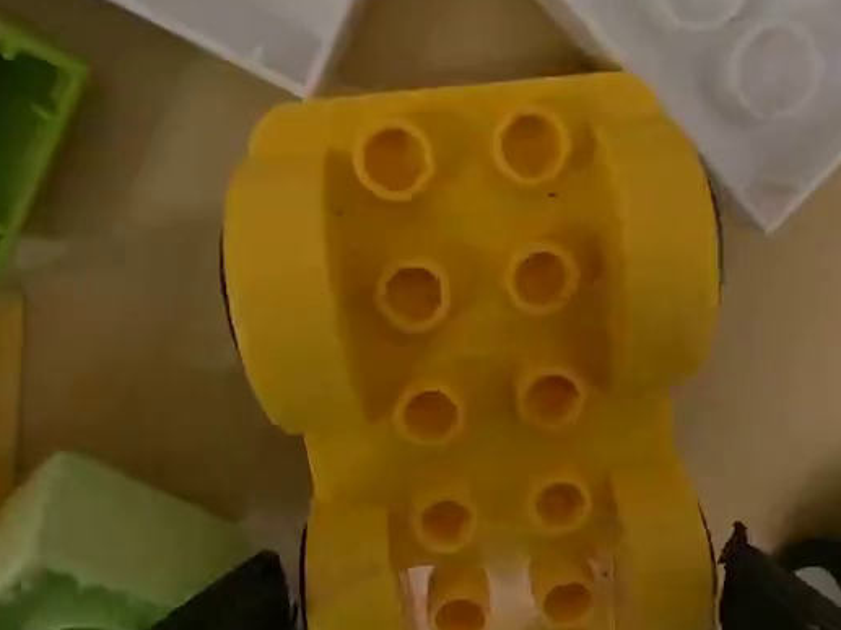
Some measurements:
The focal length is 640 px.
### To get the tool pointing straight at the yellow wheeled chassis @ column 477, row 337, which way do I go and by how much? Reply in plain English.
Move the gripper 0.1 inches to the left and 1.5 inches up.

